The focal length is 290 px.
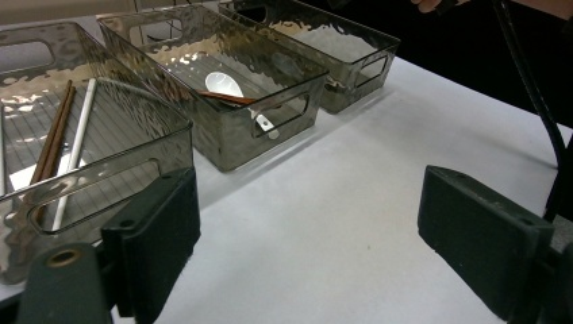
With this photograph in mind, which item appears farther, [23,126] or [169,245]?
[23,126]

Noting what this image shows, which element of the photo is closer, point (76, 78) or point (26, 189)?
point (26, 189)

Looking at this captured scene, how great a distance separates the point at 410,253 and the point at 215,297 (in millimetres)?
172

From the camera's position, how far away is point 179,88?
0.286 metres

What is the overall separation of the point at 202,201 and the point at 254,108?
100mm

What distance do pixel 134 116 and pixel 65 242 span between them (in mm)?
167

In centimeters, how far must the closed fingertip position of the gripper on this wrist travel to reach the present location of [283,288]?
14.4

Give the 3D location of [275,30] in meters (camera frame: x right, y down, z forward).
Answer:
(-0.016, -0.186, 0.412)

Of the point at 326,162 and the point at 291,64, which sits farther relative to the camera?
the point at 291,64

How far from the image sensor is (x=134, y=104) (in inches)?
12.44

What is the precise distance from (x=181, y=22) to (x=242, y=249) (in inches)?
14.47

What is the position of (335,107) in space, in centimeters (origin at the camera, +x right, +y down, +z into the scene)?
(6.8, -7.6, 40.4)

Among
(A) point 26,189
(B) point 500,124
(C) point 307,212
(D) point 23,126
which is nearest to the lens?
(A) point 26,189

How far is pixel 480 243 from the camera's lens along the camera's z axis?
7.2 centimetres

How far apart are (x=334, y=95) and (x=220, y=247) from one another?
24.9cm

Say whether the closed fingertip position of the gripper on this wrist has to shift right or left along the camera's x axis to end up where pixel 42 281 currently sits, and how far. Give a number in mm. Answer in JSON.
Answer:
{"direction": "left", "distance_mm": 55}

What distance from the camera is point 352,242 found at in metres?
0.264

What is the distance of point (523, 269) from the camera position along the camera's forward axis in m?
0.061

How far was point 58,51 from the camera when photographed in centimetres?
35.3

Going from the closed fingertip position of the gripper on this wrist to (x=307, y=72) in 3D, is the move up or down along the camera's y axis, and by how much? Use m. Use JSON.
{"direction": "up", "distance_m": 0.118}

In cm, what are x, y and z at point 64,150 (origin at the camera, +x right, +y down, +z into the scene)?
(-22.4, -1.2, 29.4)

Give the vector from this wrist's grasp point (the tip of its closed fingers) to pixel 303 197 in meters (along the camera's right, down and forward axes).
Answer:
(0.007, 0.028, 0.181)

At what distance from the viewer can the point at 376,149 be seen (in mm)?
368

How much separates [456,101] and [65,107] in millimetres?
566

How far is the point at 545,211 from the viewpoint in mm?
327

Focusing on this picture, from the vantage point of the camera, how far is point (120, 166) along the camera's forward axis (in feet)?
0.668

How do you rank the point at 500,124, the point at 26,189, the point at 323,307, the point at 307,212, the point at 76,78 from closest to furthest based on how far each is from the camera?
the point at 26,189 < the point at 323,307 < the point at 307,212 < the point at 76,78 < the point at 500,124
